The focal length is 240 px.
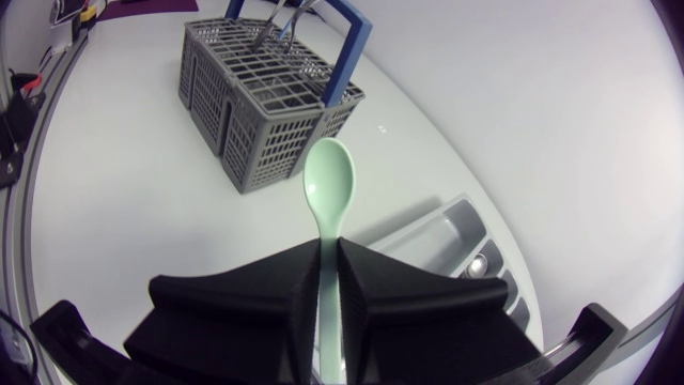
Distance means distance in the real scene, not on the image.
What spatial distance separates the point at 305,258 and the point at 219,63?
211 millimetres

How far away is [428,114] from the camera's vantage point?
690 mm

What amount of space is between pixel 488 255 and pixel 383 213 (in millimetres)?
215

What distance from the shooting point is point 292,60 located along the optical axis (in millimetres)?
256

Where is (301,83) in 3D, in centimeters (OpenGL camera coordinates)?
(-3.0, 9.5, -22.5)

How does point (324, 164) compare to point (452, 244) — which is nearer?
point (324, 164)

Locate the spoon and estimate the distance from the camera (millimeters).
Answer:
(328, 187), 105 millimeters

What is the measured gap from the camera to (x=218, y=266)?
0.671ft

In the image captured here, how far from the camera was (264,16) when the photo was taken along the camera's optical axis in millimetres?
672

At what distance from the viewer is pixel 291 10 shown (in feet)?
2.805

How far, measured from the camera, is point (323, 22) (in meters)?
0.888

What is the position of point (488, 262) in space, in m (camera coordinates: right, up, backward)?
(0.273, -0.143, -0.343)

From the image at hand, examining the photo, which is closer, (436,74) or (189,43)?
(189,43)

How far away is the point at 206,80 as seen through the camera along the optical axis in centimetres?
23.3

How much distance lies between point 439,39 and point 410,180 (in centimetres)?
48.6

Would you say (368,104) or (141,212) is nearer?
(141,212)

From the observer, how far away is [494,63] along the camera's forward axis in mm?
490

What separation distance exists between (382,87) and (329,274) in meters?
0.656
